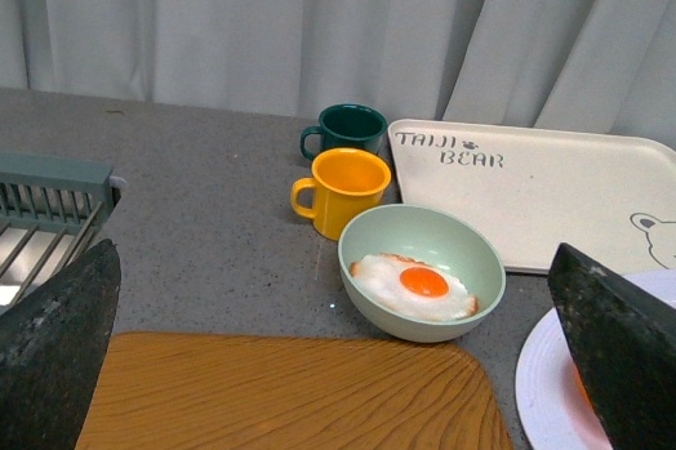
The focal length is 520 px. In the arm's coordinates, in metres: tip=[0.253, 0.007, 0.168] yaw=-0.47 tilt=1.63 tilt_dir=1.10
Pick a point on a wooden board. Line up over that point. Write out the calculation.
Wooden board: at (284, 401)
Where the gripper would land: below the image
Gap right in the image ~ -0.001 m
Gap up in the image ~ 0.162 m
Image right, in the arm's axes = (cos(yaw), sin(yaw)) = (cos(-0.47), sin(-0.47)) = (0.892, -0.453)
Image up, in the arm's axes = (-sin(yaw), cos(yaw)) = (0.453, 0.892)
Move = gap right * image right + gap up * image up = -0.001 * (0.892, -0.453) + 0.162 * (0.453, 0.892) = (0.072, 0.145) m
New position = tip + move = (0.253, 0.007) + (0.072, 0.145) = (0.325, 0.152) m
Length of the move = sqrt(0.072**2 + 0.145**2) = 0.162 m
Lined up before moving (within 0.02 m)? 0.162 >= 0.02, so no
